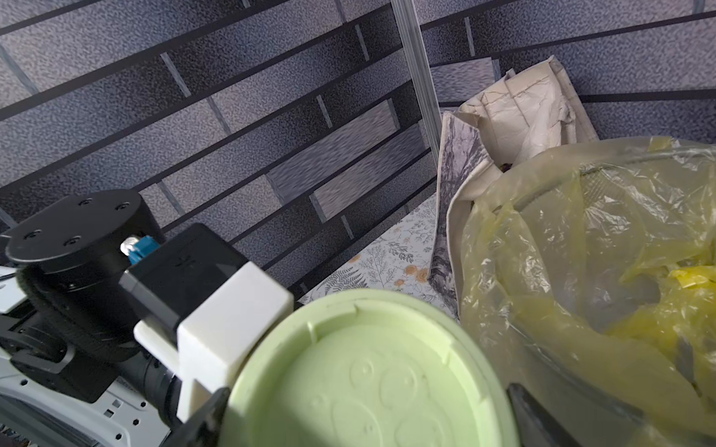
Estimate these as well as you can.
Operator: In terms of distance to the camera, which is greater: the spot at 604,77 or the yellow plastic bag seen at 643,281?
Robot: the spot at 604,77
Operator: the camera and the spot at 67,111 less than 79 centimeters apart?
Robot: yes
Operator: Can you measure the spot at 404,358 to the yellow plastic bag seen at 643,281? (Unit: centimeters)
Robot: 30.3 centimeters
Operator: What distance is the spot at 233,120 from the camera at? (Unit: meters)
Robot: 0.637 meters
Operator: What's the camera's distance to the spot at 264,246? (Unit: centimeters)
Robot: 73.7 centimeters
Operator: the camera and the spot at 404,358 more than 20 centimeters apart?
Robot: no
